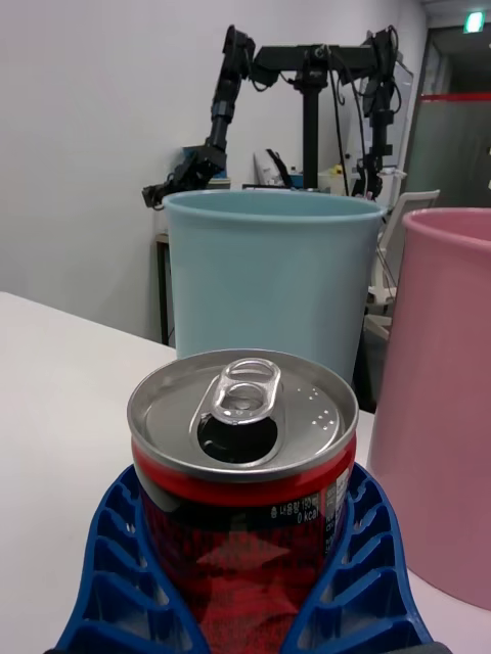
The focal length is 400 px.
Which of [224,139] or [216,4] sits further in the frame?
[216,4]

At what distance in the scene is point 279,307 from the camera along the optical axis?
0.825 feet

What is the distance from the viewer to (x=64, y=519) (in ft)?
0.98

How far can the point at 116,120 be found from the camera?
4.933 ft

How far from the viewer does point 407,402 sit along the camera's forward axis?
0.798ft

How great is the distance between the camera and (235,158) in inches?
88.05

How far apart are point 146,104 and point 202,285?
1649 mm

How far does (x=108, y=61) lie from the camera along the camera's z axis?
142.2 cm

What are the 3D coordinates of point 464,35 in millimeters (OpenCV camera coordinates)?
(2987, -3956, 5321)

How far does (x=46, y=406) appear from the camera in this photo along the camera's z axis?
42.6cm

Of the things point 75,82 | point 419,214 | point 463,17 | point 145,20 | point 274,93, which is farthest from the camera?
point 463,17

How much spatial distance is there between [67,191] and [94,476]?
4.359ft

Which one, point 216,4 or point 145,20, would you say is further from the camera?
point 216,4

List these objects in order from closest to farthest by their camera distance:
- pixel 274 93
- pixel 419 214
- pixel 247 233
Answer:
pixel 247 233 → pixel 419 214 → pixel 274 93

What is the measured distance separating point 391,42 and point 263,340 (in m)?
0.79

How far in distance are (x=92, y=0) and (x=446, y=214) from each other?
1.59 m

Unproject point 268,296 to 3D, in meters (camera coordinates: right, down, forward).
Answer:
(0.016, -0.021, 0.249)

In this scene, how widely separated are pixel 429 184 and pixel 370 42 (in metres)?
6.19

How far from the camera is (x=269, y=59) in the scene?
71.6cm

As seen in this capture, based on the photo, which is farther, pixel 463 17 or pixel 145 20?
pixel 463 17

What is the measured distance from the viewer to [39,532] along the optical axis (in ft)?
0.94

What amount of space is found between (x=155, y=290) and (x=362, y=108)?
4.146 ft

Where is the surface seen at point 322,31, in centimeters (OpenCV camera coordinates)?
(56.7, -209.8, 277.7)
